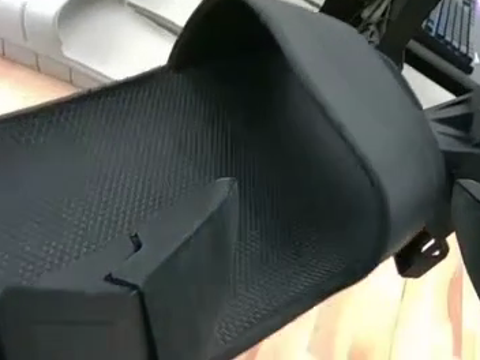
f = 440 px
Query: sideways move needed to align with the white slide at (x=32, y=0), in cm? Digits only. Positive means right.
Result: -20.4
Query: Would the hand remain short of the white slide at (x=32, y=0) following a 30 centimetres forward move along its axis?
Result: no
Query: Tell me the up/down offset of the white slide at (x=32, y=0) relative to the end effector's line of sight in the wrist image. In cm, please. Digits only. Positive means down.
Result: -2.9
